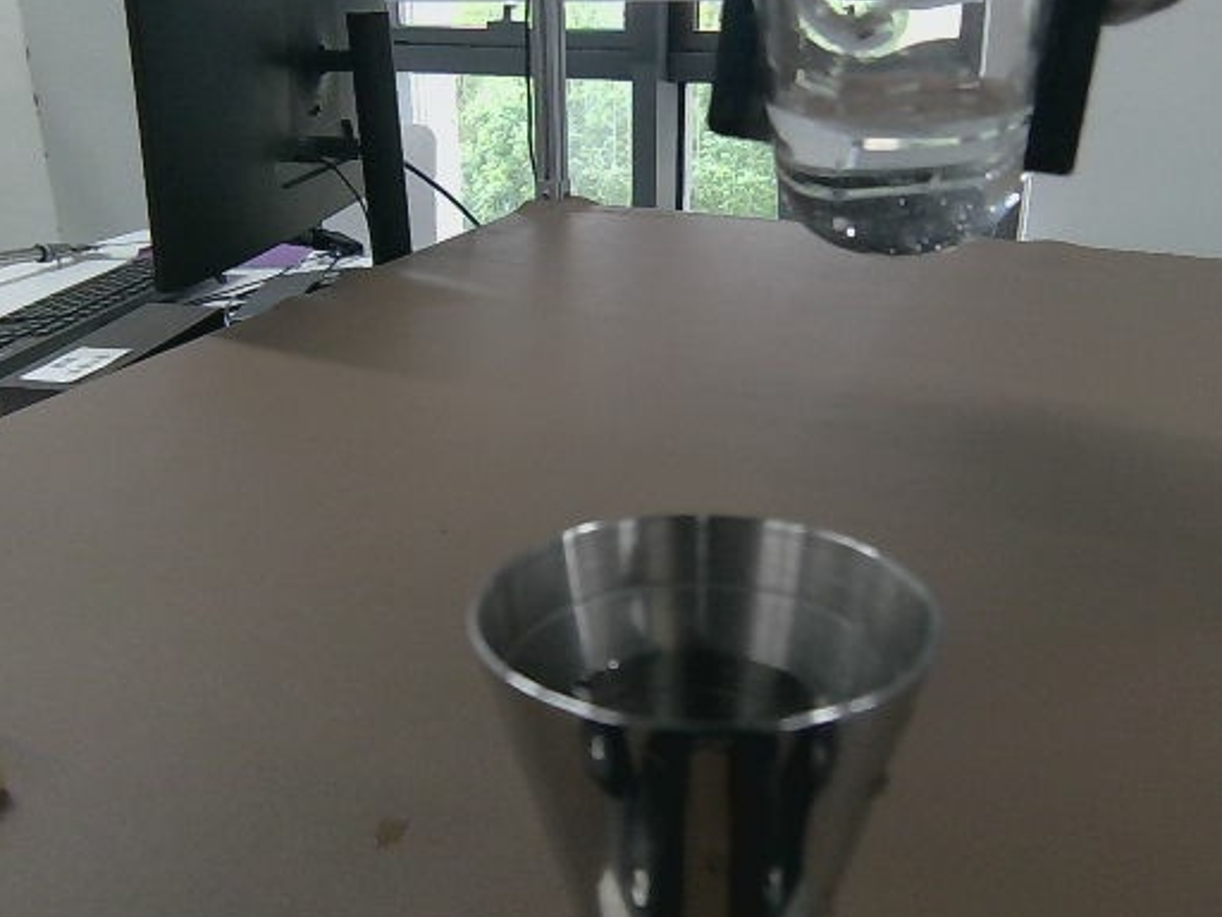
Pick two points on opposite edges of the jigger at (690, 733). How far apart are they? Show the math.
Actual span ≈ 3.8 cm
Endpoints: (511, 733), (900, 733)
Span in pixels = 900 − 511 = 389 px
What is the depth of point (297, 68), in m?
1.045
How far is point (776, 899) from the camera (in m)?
0.109
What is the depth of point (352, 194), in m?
1.197
